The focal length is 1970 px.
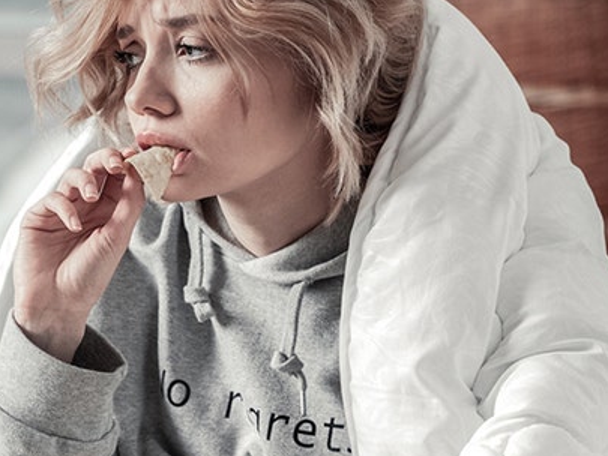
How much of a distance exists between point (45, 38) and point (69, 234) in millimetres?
201

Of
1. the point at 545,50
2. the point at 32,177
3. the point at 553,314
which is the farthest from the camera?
the point at 32,177

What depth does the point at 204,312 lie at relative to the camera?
1.61 meters

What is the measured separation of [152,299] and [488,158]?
325mm

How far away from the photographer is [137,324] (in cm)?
164

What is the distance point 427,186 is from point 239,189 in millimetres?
159

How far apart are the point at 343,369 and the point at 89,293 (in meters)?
0.20

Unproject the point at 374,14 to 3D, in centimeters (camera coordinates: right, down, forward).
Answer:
(5, -16, 154)

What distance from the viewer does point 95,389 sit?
1436 mm

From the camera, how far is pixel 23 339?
1.44 metres

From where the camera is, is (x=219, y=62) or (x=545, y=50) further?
(x=545, y=50)

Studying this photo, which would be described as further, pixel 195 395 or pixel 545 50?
pixel 545 50

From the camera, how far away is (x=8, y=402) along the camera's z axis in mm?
1443

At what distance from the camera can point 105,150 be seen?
4.83 ft

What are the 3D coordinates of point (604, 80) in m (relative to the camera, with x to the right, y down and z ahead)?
(0.56, -0.27, 3.73)

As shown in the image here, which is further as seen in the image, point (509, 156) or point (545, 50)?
point (545, 50)

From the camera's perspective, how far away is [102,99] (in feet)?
5.35

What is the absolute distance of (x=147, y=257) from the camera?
165 centimetres

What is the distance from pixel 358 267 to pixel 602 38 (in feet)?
7.59

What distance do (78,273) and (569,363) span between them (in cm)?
36

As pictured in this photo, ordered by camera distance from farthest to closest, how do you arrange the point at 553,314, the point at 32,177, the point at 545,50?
the point at 32,177
the point at 545,50
the point at 553,314

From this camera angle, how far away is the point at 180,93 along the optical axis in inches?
58.1

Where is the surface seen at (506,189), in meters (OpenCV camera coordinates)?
(0.15, -0.03, 1.50)
